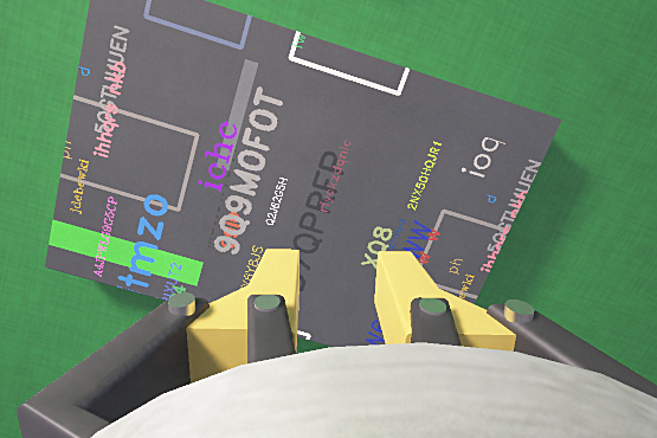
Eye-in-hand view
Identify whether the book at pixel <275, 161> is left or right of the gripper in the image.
Left
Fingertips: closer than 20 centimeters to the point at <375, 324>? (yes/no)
Yes
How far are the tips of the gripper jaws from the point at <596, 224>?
14.6 centimeters
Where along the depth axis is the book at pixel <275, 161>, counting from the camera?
15.6 centimeters
